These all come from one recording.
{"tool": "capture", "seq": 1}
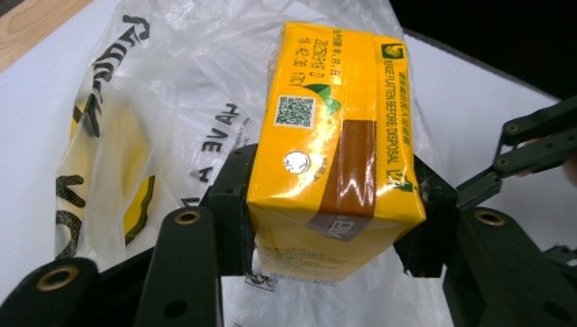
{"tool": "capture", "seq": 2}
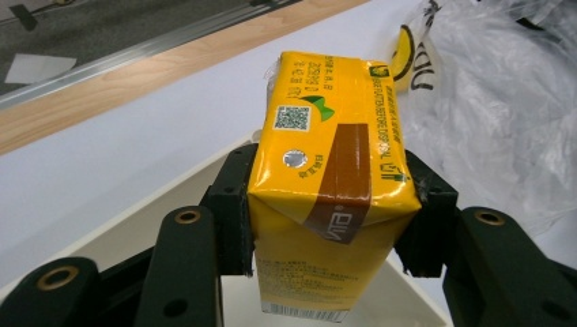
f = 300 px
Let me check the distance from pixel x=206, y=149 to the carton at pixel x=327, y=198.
23 cm

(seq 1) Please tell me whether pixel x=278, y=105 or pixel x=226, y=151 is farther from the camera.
pixel x=226, y=151

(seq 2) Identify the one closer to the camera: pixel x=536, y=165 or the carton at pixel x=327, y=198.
the carton at pixel x=327, y=198

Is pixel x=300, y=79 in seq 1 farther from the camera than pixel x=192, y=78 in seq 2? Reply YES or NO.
NO

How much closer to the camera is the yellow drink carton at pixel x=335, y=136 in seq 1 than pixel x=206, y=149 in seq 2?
21 cm

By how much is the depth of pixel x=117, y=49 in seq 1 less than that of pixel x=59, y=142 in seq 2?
7 cm

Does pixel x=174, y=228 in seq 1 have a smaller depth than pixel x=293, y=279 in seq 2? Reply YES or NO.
YES

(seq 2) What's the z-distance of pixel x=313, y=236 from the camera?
8 cm

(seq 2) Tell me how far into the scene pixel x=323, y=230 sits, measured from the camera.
8 cm

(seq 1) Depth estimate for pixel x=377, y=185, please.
7 cm

